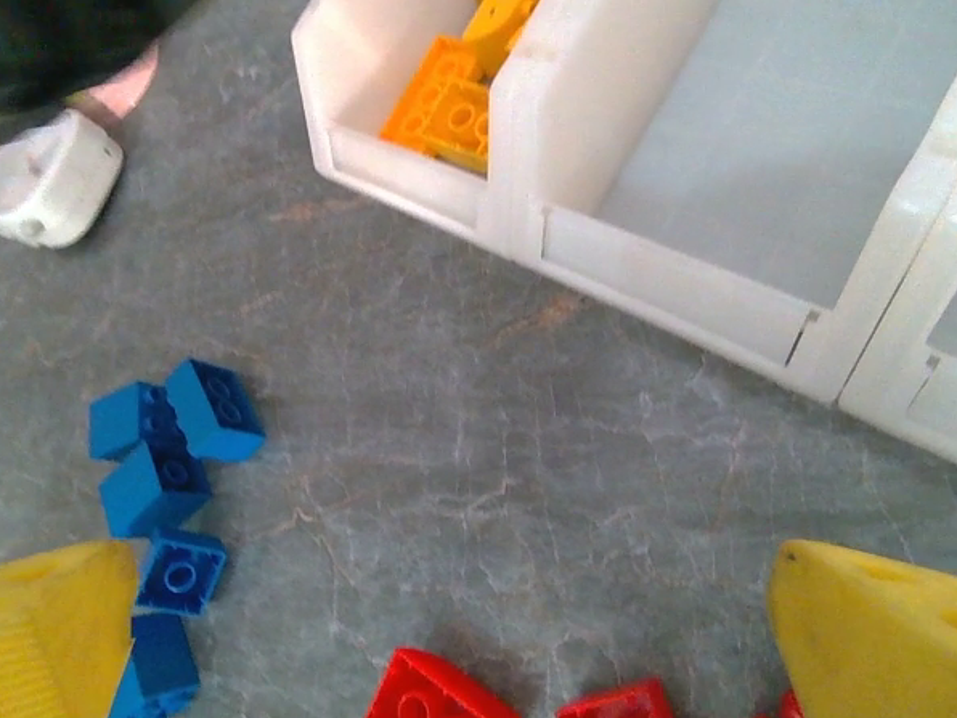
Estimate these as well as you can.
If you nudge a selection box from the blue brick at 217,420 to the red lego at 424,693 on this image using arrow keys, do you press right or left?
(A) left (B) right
B
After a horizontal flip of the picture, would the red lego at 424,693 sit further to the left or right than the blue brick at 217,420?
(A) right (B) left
B
